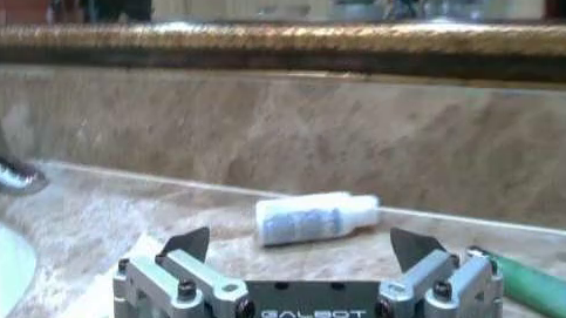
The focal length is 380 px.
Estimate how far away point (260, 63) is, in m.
0.496
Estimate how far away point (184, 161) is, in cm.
56.4
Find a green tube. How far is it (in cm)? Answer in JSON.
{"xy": [563, 300], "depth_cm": 33.0}
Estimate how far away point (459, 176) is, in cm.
45.1
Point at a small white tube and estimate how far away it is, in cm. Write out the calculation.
Position in the image: (331, 215)
Edges: (256, 224), (376, 209)
Span in pixels = √((376 − 256)² + (224 − 209)²) = 121 px
Real span ≈ 13.8 cm
Distance from the camera = focal length × real span / span in pixels = 380 × 13.8 / 121 = 43.3 cm
